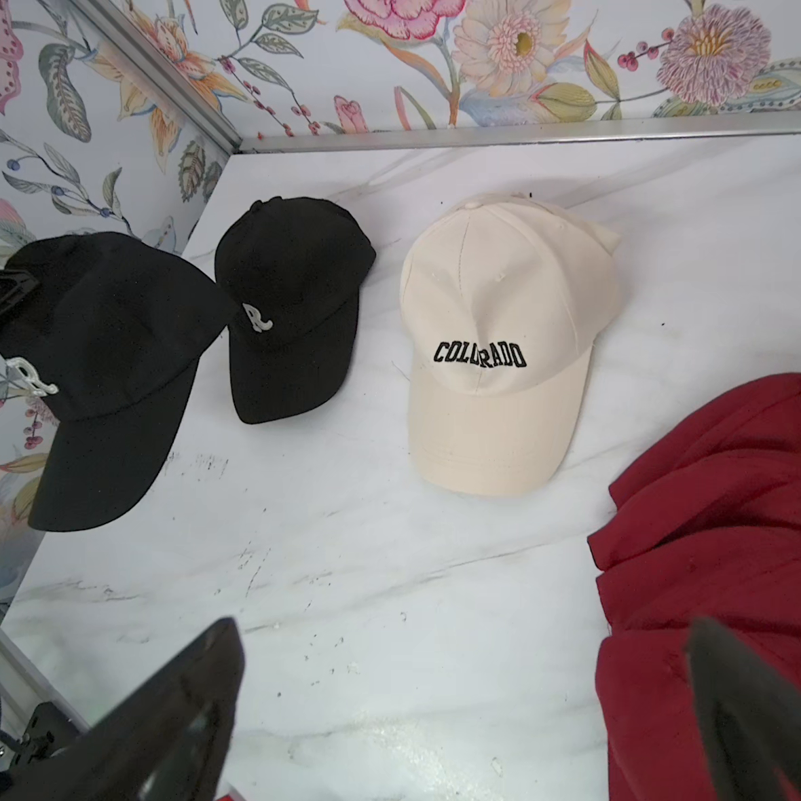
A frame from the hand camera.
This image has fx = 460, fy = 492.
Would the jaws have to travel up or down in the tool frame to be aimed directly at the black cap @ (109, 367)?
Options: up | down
down
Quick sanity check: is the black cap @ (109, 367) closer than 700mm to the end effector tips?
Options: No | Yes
Yes
